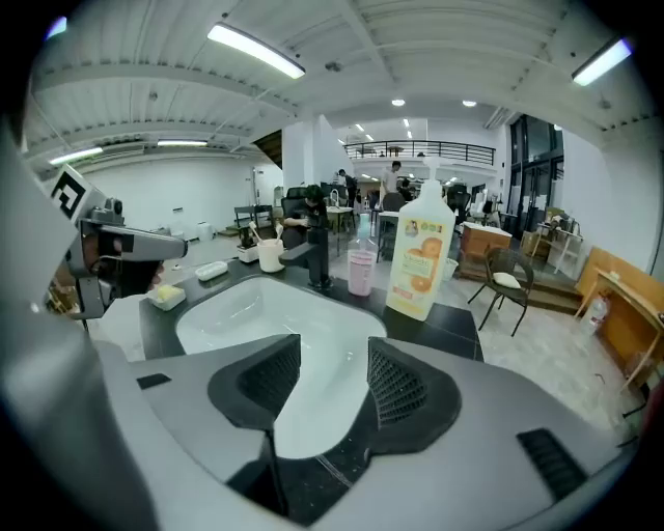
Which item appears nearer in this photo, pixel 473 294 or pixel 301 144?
pixel 473 294

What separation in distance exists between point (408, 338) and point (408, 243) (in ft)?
0.573

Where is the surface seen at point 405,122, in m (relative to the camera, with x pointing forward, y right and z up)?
(3.530, 2.080, 4.034)

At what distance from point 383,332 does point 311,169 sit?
10.131ft

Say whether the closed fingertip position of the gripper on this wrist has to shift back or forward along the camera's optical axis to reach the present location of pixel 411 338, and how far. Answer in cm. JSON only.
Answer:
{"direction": "forward", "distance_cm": 14.6}

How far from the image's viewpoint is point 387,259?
256.4cm

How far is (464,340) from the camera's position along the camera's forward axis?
22.9cm

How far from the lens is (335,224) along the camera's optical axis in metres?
2.754

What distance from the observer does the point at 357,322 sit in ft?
1.095

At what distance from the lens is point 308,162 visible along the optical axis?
2684 millimetres

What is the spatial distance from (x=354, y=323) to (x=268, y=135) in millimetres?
4923

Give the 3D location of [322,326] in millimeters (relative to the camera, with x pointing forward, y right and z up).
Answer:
(378, -31, -168)

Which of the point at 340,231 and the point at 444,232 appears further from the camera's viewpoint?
the point at 340,231

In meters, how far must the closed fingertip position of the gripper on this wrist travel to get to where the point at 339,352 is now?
0.291

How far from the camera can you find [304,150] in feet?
8.669

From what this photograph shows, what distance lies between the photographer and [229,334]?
1.208 ft

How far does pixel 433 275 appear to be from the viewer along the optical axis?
9.83 inches

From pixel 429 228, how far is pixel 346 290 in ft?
0.822

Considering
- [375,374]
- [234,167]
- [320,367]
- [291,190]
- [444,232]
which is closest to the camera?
[375,374]

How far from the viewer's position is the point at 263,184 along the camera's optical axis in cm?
521.3

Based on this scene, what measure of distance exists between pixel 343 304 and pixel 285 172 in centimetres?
375.2

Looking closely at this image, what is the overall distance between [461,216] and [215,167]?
686.1 centimetres

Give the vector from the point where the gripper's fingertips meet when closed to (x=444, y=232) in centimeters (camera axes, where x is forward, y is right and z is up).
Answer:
(11.4, 18.4, 9.6)

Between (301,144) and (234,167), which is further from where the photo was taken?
(234,167)

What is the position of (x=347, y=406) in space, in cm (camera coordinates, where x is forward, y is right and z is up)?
(16.1, 1.6, -19.1)

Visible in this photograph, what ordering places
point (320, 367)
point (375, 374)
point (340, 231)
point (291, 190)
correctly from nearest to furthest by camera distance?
point (375, 374) → point (320, 367) → point (291, 190) → point (340, 231)

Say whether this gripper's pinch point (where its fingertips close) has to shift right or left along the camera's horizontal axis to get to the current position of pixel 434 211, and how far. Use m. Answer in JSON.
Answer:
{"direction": "right", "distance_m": 0.171}
